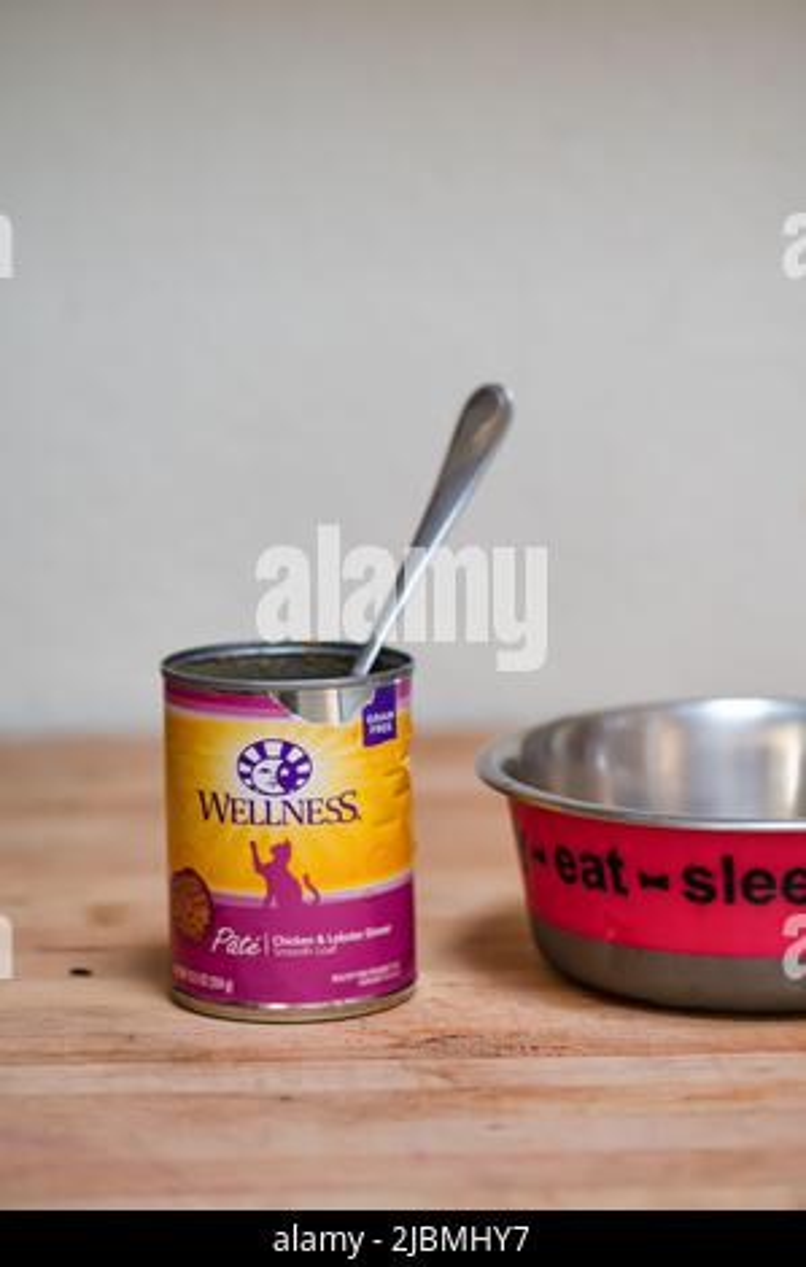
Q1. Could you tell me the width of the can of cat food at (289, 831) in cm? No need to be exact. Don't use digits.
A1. Seven centimetres

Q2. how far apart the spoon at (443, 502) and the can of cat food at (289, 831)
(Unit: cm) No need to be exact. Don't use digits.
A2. Eleven centimetres

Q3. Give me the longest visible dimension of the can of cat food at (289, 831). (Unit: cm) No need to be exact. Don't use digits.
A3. Eleven centimetres

